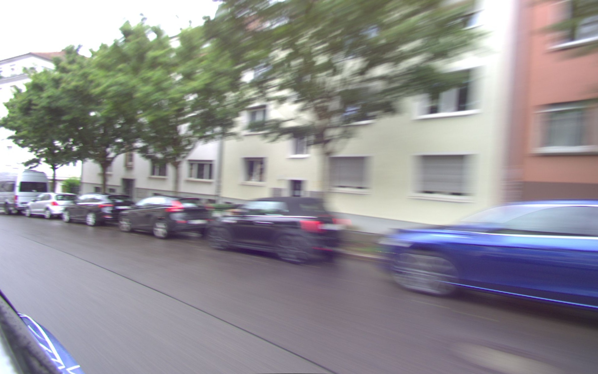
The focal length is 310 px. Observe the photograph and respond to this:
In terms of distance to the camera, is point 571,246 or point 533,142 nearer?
point 571,246

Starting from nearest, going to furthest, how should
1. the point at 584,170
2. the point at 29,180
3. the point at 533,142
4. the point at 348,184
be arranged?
the point at 584,170, the point at 533,142, the point at 348,184, the point at 29,180

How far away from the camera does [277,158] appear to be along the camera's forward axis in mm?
16015

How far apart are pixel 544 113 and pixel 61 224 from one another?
19517 millimetres

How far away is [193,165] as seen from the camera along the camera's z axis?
22547mm

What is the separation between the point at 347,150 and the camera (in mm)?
13228

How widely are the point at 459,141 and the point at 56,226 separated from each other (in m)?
16.6

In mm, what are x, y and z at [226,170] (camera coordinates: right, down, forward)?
(-4140, -943, 18937)

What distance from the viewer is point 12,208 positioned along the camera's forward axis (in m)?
19.1

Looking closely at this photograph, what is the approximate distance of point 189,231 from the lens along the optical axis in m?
10.2

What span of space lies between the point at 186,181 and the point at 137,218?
33.9 feet

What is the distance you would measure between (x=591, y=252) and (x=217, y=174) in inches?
718

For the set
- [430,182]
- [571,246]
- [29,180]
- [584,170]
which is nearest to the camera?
[571,246]

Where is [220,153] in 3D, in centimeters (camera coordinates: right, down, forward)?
(-456, -197, 1927)

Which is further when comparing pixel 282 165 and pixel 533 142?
pixel 282 165

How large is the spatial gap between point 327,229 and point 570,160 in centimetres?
719

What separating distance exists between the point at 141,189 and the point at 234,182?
31.4ft

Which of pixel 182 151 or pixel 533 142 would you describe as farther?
pixel 182 151

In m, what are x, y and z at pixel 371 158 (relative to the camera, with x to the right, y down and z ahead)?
(3.08, -1.09, 12.48)

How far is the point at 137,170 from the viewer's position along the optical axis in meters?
23.8

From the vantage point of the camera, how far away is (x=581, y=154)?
8.32 m

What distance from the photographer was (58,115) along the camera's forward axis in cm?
1642

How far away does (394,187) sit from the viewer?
1180 centimetres
